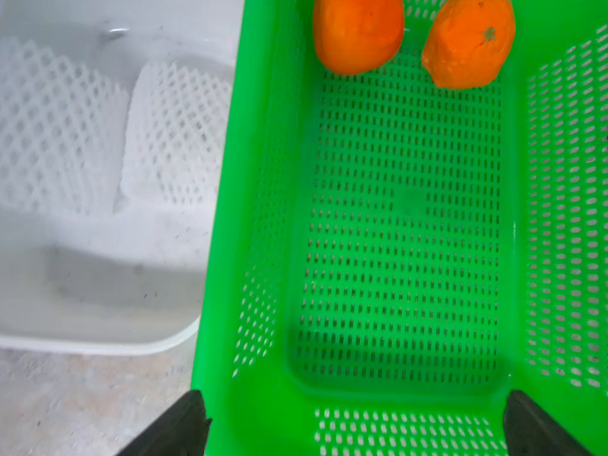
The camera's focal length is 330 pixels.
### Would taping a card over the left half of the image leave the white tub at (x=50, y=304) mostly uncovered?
no

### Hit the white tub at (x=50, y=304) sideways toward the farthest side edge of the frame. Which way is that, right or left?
right

